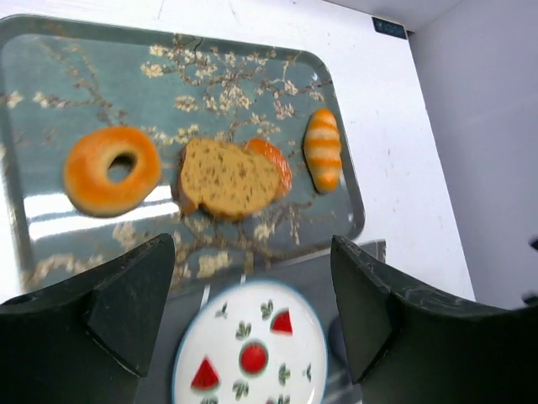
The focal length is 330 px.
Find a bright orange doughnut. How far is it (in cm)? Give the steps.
Location: (99, 197)
Edge pixels: (64, 181), (160, 162)
Apparent size = √((160 - 64)² + (181 - 162)²) = 98 px
Actual size ≈ 9.1 cm
Distance = focal length · actual size / apparent size = 330 · 9.1 / 98 = 30.6 cm
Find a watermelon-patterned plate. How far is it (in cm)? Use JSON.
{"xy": [253, 348], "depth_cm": 39.7}
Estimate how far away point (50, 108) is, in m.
0.33
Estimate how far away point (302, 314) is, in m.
0.44
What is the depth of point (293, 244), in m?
0.46
